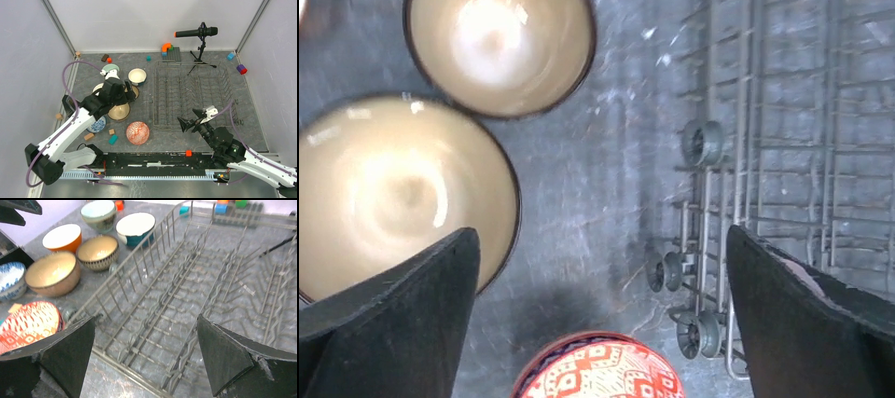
Say whether the arm needs to shift left or right to align with the dish rack at column 876, row 112. right
How far does the dish rack at column 876, row 112 lie from the point of view of this shot? around 44.7 centimeters
